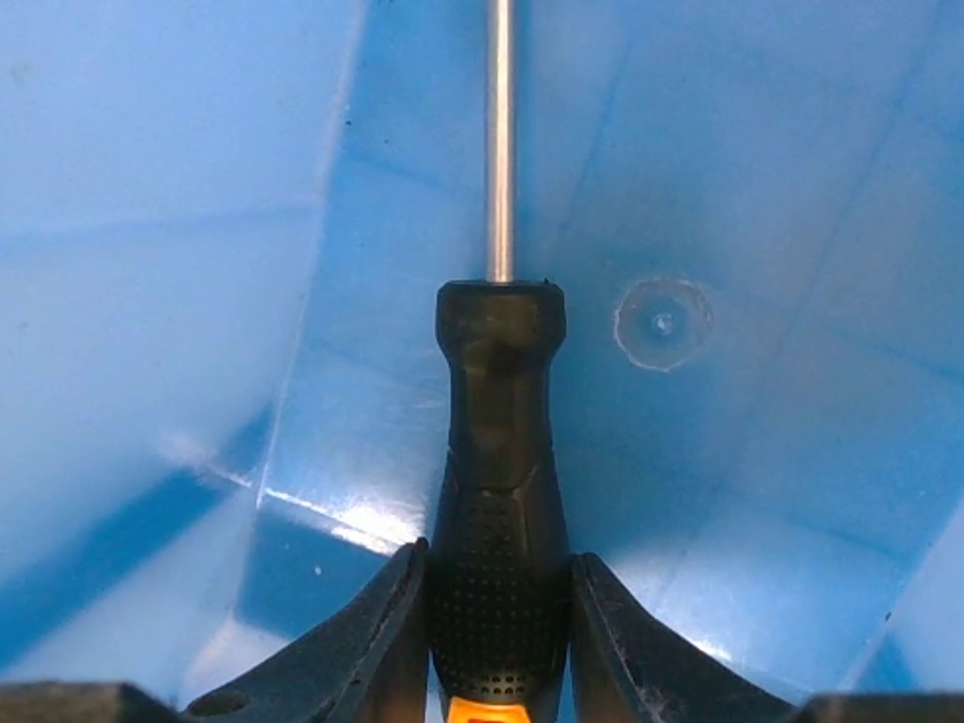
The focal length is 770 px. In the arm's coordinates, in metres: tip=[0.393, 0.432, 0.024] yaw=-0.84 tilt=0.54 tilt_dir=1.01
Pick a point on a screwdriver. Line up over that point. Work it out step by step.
Screwdriver: pixel (498, 530)
Going straight down, the gripper lands at: (502, 565)
Gap right in the image ≈ 0.003 m
Gap up in the image ≈ 0.016 m
Image right, in the arm's axes = (cos(yaw), sin(yaw)) = (cos(-0.84), sin(-0.84)) = (0.667, -0.745)
Image up, in the arm's axes = (-sin(yaw), cos(yaw)) = (0.745, 0.667)
Move = gap right × image right + gap up × image up = 0.003 × (0.667, -0.745) + 0.016 × (0.745, 0.667) = (0.014, 0.008) m
Goal = tip + move = (0.393, 0.432) + (0.014, 0.008) = (0.407, 0.440) m
Distance to move = √(0.014² + 0.008²) = 0.016 m
Lined up to begin with (within 0.02 m)? 0.016 < 0.02, so yes
